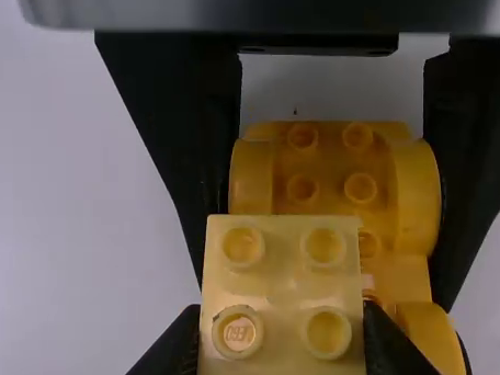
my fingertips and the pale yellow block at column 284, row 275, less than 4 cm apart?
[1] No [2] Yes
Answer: 2
